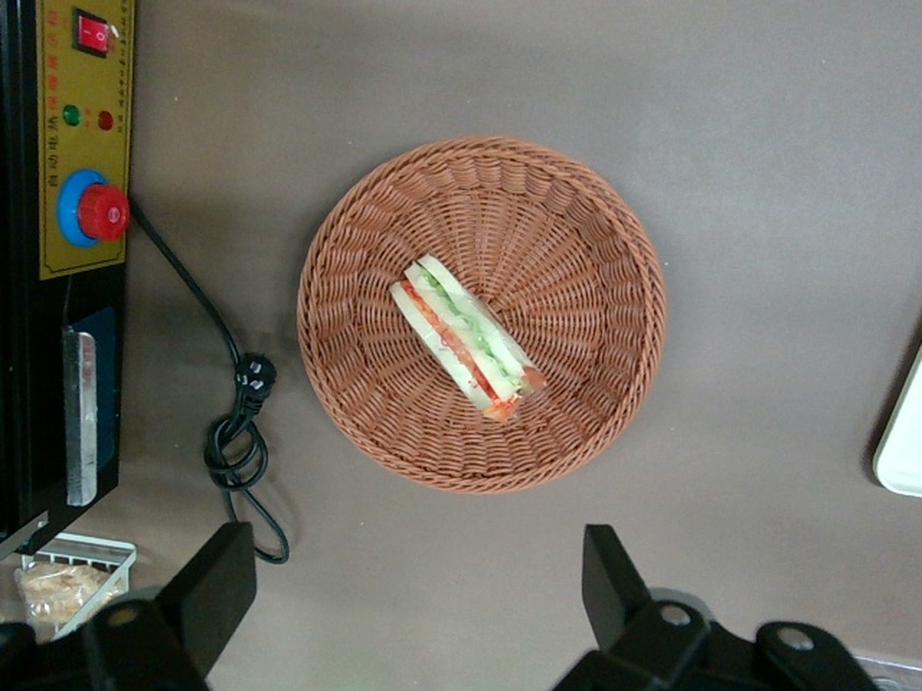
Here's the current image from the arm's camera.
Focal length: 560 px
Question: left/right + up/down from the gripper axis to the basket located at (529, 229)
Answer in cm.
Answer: 6.7 right, 10.3 up

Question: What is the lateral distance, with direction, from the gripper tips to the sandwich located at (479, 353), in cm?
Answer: 2.3 right

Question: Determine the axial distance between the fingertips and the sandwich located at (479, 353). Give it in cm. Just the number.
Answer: 23.9

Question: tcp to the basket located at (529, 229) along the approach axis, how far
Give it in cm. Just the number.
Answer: 31.6

